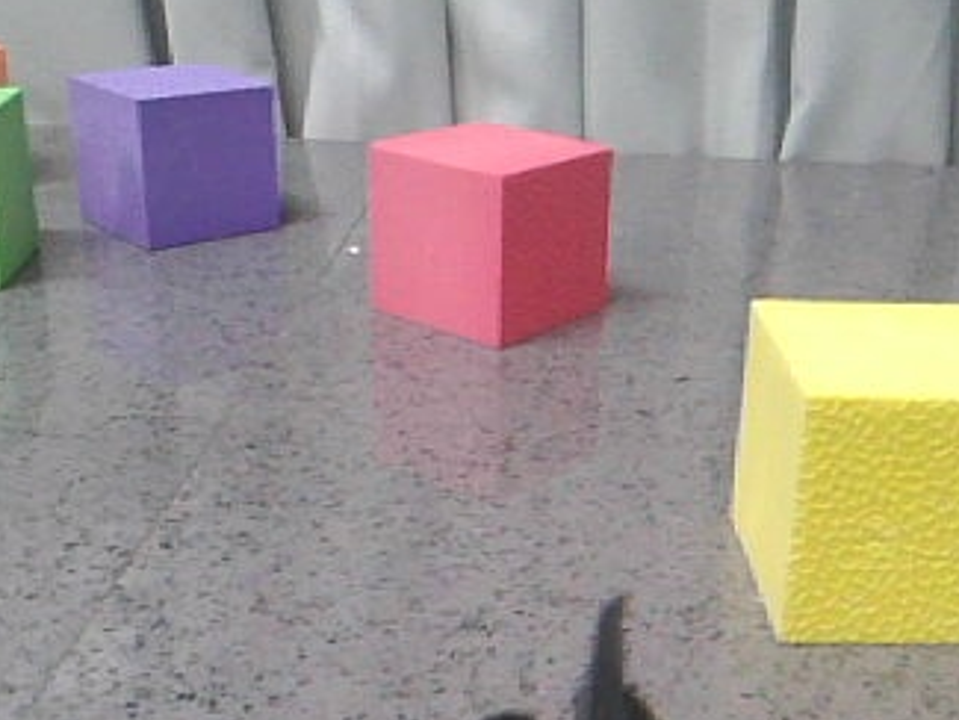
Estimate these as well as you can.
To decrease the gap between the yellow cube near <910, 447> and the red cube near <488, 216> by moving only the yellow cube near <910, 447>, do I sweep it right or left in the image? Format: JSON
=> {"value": "left"}
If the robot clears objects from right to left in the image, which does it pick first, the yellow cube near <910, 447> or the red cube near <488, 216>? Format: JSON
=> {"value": "the yellow cube"}
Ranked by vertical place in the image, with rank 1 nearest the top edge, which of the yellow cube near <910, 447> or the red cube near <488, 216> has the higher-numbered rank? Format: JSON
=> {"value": "the yellow cube"}
